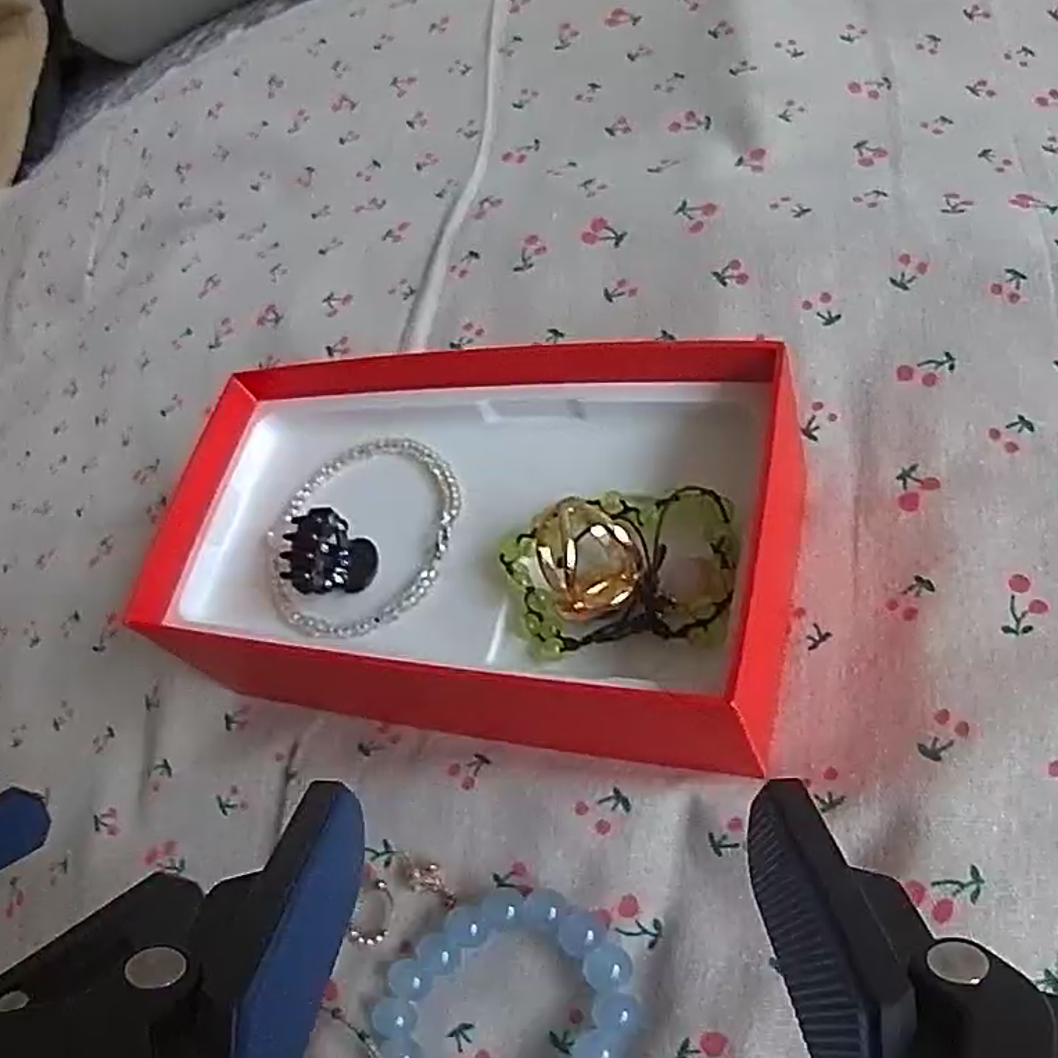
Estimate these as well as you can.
Which side of the photo, bottom or top, should a crop start from so that the black hair clip at column 327, row 555 disappears before the gold charm at column 391, row 900?
Answer:
top
Suppose the picture is drawn on a screen starting at its bottom row. Which shows up first, the gold charm at column 391, row 900 or the black hair clip at column 327, row 555?
Answer:
the gold charm
